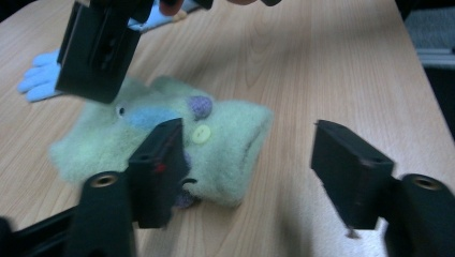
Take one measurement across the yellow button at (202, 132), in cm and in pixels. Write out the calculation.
Physical span ~ 1.2 cm
Endpoints: (193, 142), (209, 127)
Span in pixels = sqrt((209 - 193)**2 + (142 - 127)**2) = 22 px
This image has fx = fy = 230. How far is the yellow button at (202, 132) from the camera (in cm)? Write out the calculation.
Distance = focal length * physical span / span in pixels = 230 * 1.2 / 22 = 12.5 cm
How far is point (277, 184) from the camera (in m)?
0.138
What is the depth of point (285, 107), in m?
0.173
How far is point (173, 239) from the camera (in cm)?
12.8
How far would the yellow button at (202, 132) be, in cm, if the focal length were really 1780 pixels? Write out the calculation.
Distance = focal length * physical span / span in pixels = 1780 * 1.2 / 22 = 97.1 cm
